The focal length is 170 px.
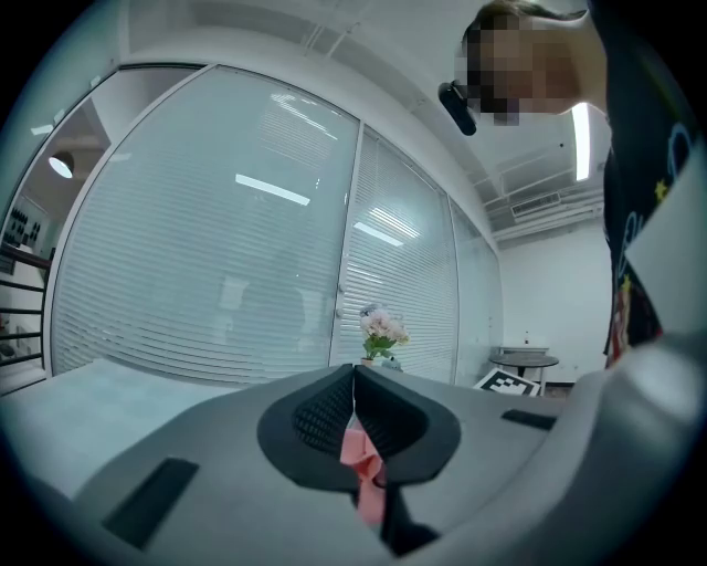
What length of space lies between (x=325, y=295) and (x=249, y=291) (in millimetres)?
266

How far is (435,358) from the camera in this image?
0.98 metres

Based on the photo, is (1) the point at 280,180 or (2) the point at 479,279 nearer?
(1) the point at 280,180

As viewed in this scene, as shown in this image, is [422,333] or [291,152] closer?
[291,152]

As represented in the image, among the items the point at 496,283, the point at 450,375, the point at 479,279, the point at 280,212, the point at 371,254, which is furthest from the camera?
the point at 496,283

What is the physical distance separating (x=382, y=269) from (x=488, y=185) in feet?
9.91

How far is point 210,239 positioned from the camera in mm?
421

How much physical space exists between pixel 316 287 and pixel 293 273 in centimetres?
9.9

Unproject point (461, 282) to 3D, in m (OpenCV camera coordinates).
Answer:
(0.940, -0.005, 1.312)

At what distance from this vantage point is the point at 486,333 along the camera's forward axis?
1.63m

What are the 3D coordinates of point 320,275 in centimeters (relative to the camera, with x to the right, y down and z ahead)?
(-12.4, -2.7, 62.1)

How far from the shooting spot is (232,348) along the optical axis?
42.6 cm

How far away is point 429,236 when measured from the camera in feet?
3.63

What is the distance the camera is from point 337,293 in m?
0.64

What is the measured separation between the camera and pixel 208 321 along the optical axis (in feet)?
1.30

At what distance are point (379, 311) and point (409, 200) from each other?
88.1cm

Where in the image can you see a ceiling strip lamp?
(582,139)

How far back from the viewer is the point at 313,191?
642 mm
